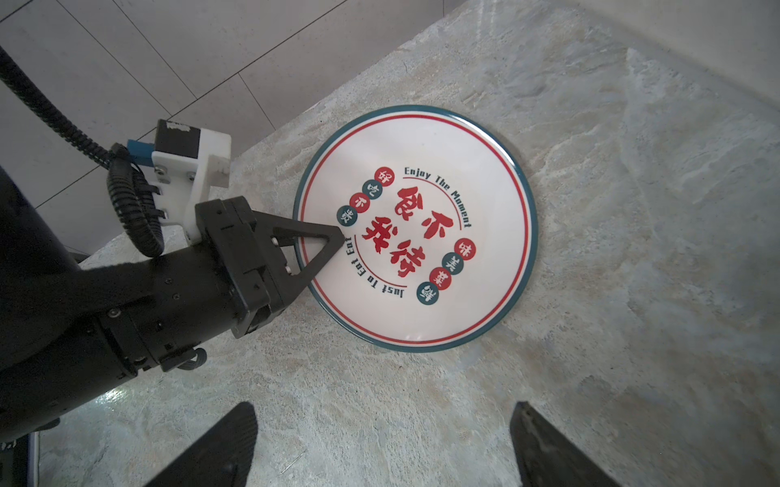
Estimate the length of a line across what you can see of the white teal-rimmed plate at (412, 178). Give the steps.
Physical span ≈ 21.4 cm
Edges: (391, 107), (444, 348)
Span in the image = √((444 - 391)² + (348 - 107)²) = 247 px
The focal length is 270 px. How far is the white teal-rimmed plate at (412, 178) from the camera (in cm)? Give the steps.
Distance from the camera = focal length · physical span / span in the image = 270 · 21.4 / 247 = 23.4 cm
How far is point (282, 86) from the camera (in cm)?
38.5
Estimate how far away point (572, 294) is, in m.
0.213
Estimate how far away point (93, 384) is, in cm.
13.4
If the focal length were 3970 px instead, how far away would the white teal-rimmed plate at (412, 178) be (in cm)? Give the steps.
Distance from the camera = focal length · physical span / span in the image = 3970 · 21.4 / 247 = 344.0 cm
